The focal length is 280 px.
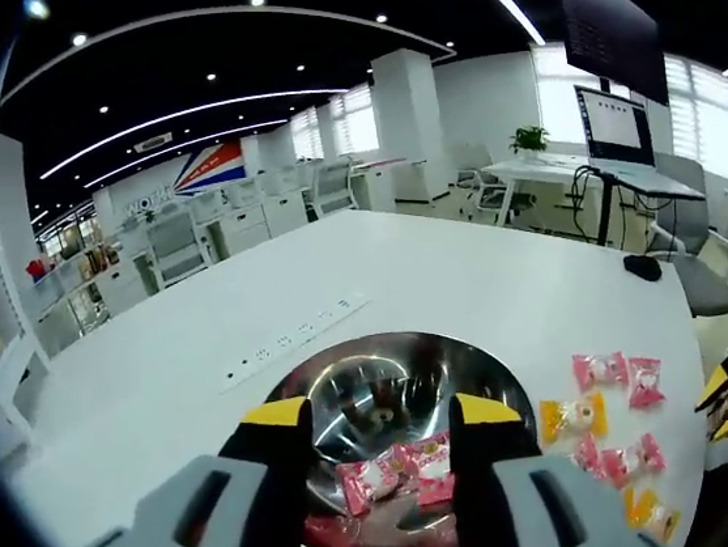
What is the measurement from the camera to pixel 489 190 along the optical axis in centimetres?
215.6

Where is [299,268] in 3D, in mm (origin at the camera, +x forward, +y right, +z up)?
(670, -158, 11)

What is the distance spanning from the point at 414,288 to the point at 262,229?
79.98 inches

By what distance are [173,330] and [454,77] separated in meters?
5.328

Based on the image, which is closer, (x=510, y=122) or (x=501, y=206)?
(x=501, y=206)

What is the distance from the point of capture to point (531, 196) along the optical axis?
1947mm

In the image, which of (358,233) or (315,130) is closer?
(358,233)

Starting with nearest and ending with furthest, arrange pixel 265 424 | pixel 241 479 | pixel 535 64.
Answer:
1. pixel 241 479
2. pixel 265 424
3. pixel 535 64

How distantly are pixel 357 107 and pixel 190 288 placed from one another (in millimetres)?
5624

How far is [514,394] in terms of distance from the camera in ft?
0.530

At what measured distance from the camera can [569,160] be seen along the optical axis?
2.128 m

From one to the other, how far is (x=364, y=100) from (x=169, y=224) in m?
4.765

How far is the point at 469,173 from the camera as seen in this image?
2.827 meters

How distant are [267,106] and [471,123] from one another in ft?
14.497

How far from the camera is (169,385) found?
1.112ft

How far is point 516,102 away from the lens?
330.8 cm

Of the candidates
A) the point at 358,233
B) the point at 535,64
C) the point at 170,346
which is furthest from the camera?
the point at 535,64

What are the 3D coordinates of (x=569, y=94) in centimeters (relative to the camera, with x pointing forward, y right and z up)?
(263.8, 307.6, 272.2)

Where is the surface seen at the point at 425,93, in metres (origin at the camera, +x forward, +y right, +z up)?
(3.496, 0.901, 2.747)

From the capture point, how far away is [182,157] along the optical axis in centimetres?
562.0

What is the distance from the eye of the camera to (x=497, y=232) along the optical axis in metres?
0.658

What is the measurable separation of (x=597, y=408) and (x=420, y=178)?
3832 millimetres

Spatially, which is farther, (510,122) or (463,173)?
(510,122)
